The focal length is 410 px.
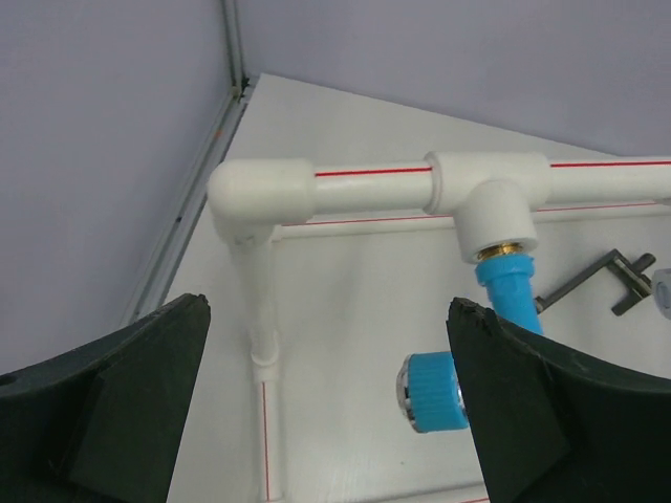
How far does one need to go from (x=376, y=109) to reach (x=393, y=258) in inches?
11.94

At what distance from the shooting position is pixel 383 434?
20.07 inches

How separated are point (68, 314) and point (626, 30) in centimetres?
81.8

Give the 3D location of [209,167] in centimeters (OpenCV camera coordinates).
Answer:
(-21.4, -14.6, 69.0)

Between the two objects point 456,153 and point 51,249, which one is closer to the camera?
point 456,153

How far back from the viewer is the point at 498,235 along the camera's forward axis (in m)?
0.196

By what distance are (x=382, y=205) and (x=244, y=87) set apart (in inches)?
26.71

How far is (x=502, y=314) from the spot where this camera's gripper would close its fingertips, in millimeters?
91

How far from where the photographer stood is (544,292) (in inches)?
24.43

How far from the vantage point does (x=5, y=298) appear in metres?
0.362

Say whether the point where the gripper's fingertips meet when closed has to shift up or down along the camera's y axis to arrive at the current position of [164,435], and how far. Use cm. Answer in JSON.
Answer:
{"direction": "down", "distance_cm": 3.1}

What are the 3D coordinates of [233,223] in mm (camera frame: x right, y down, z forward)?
(-49, -14, 196)

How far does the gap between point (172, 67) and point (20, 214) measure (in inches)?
11.76

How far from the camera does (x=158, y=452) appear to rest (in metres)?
0.107

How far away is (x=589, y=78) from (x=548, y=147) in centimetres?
13.8

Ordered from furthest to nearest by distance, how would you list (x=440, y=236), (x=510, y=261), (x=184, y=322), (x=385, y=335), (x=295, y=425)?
(x=440, y=236) > (x=385, y=335) > (x=295, y=425) > (x=510, y=261) > (x=184, y=322)

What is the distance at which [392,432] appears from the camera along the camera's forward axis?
513 millimetres

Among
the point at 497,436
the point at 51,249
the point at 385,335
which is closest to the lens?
the point at 497,436

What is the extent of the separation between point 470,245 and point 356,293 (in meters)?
0.392

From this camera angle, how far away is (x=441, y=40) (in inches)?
25.39

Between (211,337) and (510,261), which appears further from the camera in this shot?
(211,337)

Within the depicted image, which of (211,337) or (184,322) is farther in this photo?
(211,337)

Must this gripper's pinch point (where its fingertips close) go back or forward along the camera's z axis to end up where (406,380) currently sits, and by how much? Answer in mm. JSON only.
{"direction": "forward", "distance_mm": 45}

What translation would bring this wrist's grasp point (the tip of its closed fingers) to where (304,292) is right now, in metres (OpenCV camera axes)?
(-0.042, 0.037, 0.433)

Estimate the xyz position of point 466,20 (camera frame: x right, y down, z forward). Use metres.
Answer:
(0.193, -0.349, 0.609)

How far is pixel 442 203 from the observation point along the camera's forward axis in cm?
20.7

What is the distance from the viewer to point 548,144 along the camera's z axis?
76.5 cm
